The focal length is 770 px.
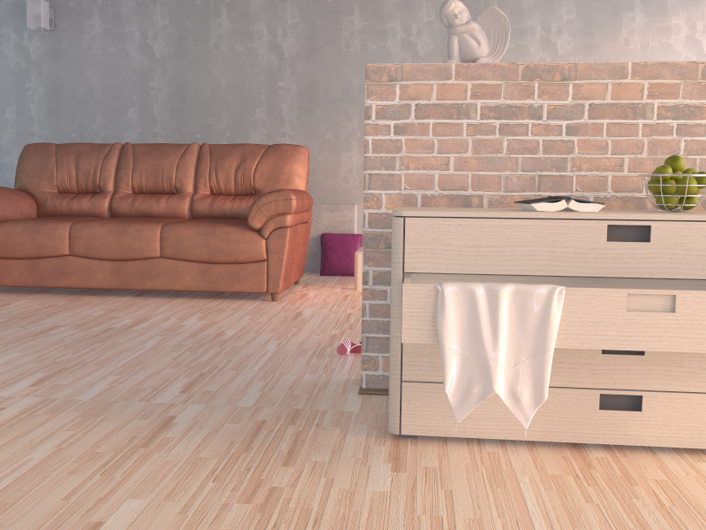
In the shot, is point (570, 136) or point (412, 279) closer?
point (412, 279)

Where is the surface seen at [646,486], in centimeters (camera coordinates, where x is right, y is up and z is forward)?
(67, -50, 178)

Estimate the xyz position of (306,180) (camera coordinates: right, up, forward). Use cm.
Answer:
(-31, 57, 516)

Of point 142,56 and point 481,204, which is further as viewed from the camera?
point 142,56

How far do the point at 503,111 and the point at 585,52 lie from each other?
12.7ft

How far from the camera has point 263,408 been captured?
2323 millimetres

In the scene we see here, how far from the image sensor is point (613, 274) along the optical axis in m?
1.96

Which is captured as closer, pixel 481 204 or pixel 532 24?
pixel 481 204

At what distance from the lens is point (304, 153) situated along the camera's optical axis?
521 centimetres

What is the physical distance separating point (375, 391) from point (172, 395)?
65cm

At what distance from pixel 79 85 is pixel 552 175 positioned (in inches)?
193

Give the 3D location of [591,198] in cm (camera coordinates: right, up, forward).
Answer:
(73, 21, 239)

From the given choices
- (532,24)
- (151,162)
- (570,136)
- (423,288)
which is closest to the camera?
(423,288)

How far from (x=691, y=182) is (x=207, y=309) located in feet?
8.96

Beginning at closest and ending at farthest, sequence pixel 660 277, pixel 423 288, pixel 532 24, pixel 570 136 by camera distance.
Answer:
pixel 423 288
pixel 660 277
pixel 570 136
pixel 532 24

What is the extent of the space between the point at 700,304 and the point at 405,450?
0.79 meters

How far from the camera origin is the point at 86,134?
624 centimetres

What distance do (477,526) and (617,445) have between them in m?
0.68

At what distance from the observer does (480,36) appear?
2.42 metres

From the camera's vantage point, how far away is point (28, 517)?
1.54 meters

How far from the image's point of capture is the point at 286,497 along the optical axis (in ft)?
5.47

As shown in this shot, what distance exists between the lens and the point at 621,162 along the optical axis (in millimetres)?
2372

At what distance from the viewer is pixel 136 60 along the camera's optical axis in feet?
20.1
